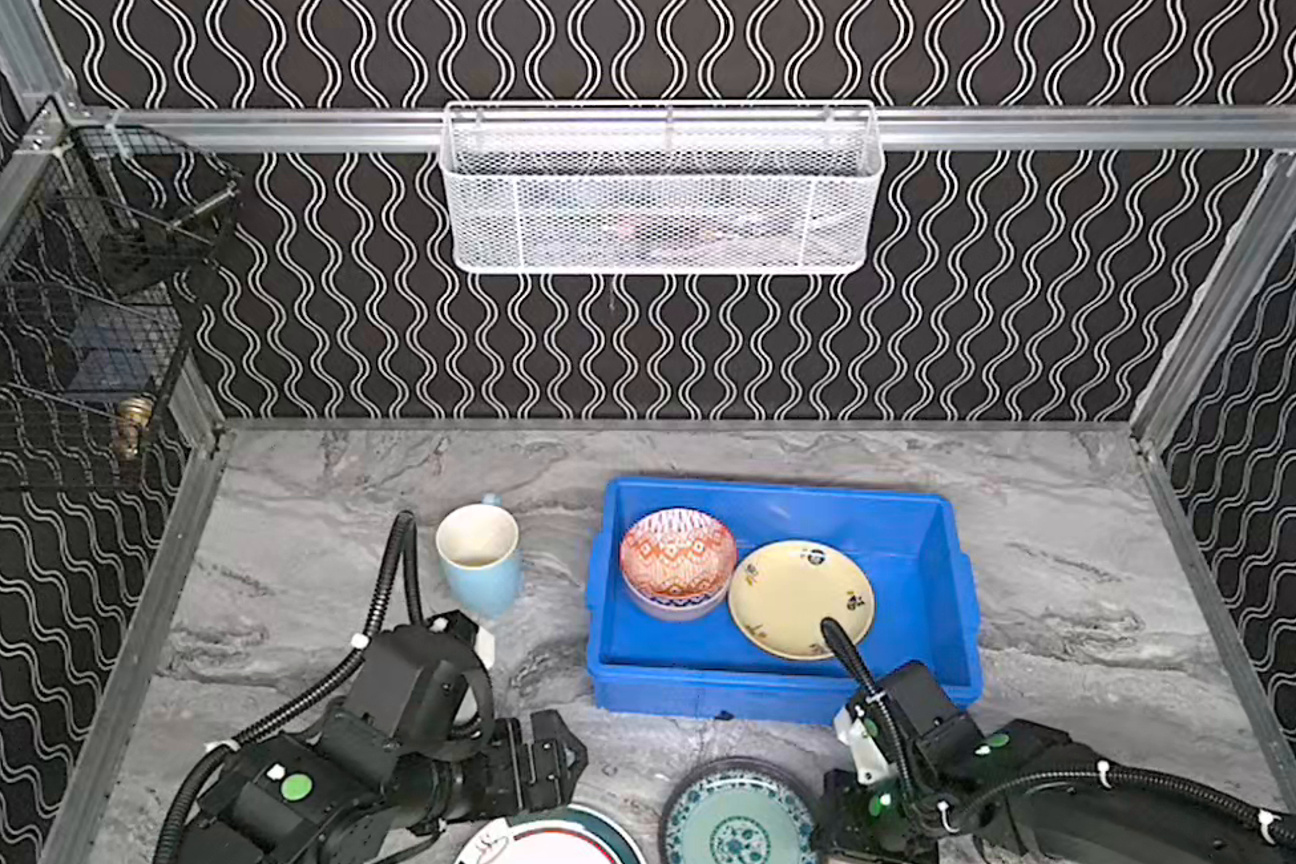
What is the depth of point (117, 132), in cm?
92.5
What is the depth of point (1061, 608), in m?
1.063
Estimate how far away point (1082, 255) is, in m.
1.087
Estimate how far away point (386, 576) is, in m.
0.591
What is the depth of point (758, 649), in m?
1.005
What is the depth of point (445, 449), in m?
1.204
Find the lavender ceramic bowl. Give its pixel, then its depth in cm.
(661, 609), 97.8 cm
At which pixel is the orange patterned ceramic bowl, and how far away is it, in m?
(671, 556), 1.046 m
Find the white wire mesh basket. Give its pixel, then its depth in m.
(653, 172), 0.605 m
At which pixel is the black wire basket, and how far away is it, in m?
(76, 338), 0.925 m
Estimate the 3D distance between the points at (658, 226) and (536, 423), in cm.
35.5
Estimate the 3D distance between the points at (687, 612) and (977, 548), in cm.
36.0
